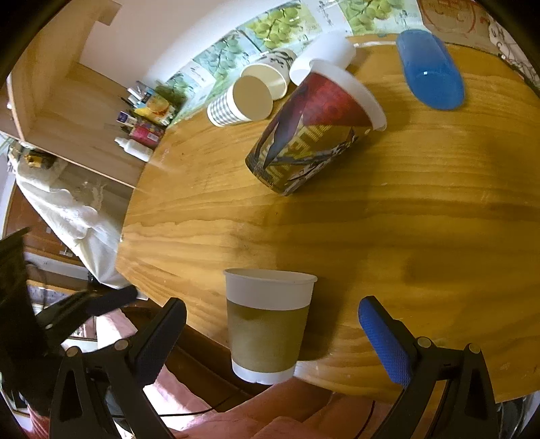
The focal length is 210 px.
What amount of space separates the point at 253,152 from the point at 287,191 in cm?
4.6

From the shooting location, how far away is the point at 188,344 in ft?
4.079

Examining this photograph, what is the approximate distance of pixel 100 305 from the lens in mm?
132

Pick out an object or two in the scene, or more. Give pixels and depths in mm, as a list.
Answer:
- cup [268, 324]: 125 mm

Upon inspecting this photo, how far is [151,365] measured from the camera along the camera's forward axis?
0.211 ft

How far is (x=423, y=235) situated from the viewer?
133 mm

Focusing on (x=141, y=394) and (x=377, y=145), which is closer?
(x=141, y=394)

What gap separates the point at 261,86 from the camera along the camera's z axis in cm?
23.6

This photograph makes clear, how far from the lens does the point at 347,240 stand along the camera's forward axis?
0.167 m

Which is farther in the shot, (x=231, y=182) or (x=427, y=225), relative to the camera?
(x=231, y=182)

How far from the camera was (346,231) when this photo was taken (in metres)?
0.170

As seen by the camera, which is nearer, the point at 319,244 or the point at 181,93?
the point at 319,244

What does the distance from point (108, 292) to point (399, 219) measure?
10.26 inches

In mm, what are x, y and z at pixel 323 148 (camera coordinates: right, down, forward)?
(39, -71, 149)

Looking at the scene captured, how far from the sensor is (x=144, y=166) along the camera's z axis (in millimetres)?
532

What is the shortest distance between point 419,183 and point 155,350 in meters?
0.212

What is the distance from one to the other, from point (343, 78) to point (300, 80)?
0.133 metres

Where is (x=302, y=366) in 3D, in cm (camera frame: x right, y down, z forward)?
(2.6, 11.4, 15.9)
